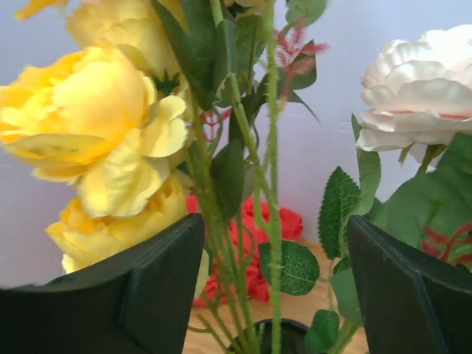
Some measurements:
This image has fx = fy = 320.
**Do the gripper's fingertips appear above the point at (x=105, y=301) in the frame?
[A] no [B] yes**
[B] yes

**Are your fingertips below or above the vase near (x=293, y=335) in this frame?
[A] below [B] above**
[B] above

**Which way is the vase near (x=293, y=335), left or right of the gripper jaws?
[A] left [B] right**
[B] right

